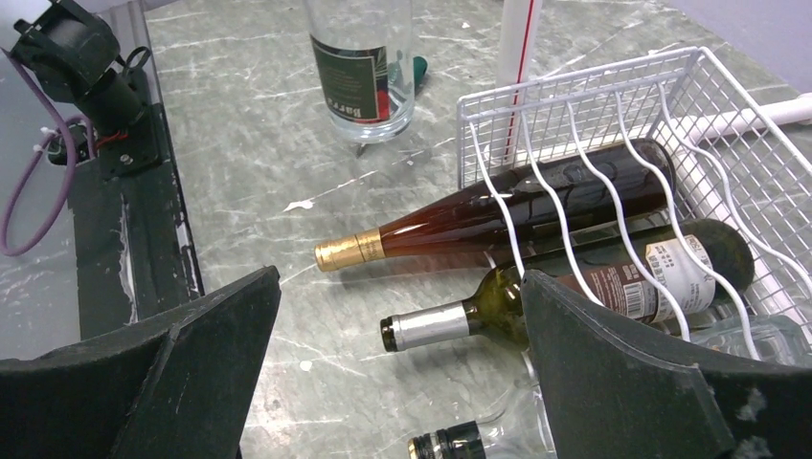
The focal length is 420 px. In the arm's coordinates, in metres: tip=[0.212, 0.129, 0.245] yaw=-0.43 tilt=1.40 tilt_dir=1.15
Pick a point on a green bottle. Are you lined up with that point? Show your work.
Green bottle: at (488, 315)
Where the gripper would land if lowered vertically: (429, 391)
Offset right in the image ≈ 0.050 m
Offset up in the image ≈ 0.047 m
Image right, in the arm's axes = (cos(yaw), sin(yaw)) = (cos(-0.43), sin(-0.43)) = (0.909, -0.417)
Image up, in the arm's axes = (-sin(yaw), cos(yaw)) = (0.417, 0.909)
Move = offset right × image right + offset up × image up = 0.050 × (0.909, -0.417) + 0.047 × (0.417, 0.909) = (0.065, 0.022) m
Goal = tip + move = (0.212, 0.129) + (0.065, 0.022) = (0.277, 0.151) m
Distance to move = √(0.065² + 0.022²) = 0.069 m
Lined up (within 0.02 m)? 0.069 ≥ 0.02, so no
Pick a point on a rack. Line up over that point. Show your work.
Rack: at (669, 98)
Where the gripper would land if lowered vertically: (429, 391)
Offset right in the image ≈ 0.221 m
Offset up in the image ≈ 0.223 m
Image right, in the arm's axes = (cos(yaw), sin(yaw)) = (cos(-0.43), sin(-0.43)) = (0.909, -0.417)
Image up, in the arm's axes = (-sin(yaw), cos(yaw)) = (0.417, 0.909)
Move = offset right × image right + offset up × image up = 0.221 × (0.909, -0.417) + 0.223 × (0.417, 0.909) = (0.294, 0.111) m
Goal = tip + move = (0.212, 0.129) + (0.294, 0.111) = (0.506, 0.240) m
Distance to move = √(0.294² + 0.111²) = 0.314 m
Already lined up (within 0.02 m)? 0.314 ≥ 0.02, so no
